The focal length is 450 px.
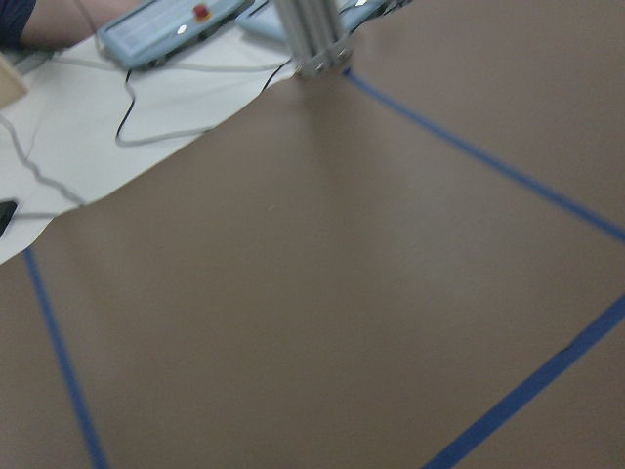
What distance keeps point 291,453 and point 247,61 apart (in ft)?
2.029

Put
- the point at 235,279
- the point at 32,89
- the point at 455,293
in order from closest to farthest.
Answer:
the point at 455,293 < the point at 235,279 < the point at 32,89

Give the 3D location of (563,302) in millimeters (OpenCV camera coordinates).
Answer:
(176, 46, 317)

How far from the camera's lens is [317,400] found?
0.318 meters

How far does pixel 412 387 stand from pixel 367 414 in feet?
0.116

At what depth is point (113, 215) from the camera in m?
0.510

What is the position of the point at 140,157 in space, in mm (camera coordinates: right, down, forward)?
(-233, -106, 613)

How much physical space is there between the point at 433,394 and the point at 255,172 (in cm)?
29.7

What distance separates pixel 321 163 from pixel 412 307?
0.198 m

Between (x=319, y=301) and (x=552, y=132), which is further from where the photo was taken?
(x=552, y=132)

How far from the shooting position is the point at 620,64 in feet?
1.514

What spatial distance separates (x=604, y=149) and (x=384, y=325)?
254mm

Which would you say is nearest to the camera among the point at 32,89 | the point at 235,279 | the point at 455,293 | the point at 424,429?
the point at 424,429

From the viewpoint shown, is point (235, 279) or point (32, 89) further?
point (32, 89)

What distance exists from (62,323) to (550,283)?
418 mm

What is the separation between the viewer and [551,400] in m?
0.281

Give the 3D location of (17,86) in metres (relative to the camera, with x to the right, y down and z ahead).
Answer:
(-0.591, -0.300, 0.903)

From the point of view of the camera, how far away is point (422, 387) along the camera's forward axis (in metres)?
0.305

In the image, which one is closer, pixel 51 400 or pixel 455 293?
pixel 455 293

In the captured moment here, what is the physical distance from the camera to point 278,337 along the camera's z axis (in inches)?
14.09

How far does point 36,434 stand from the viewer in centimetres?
35.7

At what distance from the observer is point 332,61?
0.549m

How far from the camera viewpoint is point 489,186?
0.403 metres
